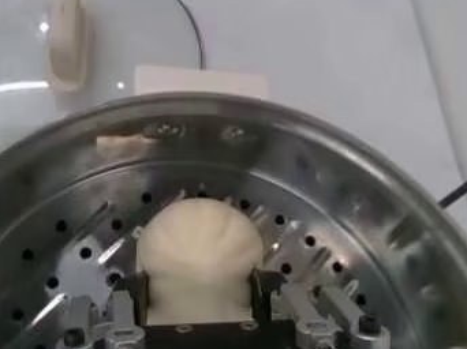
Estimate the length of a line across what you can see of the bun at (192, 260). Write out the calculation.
True span: about 6.7 cm
Edges: (137, 263), (262, 257)
Span in the image = sqrt((262 - 137)^2 + (263 - 257)^2) = 125 px
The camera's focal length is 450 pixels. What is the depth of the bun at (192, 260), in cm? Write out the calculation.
Depth = focal length * true span / span in the image = 450 * 6.7 / 125 = 24.1 cm
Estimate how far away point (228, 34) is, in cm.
49.6
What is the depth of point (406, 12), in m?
0.538
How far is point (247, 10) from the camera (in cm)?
50.9
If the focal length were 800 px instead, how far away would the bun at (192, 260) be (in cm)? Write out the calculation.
Depth = focal length * true span / span in the image = 800 * 6.7 / 125 = 42.9 cm
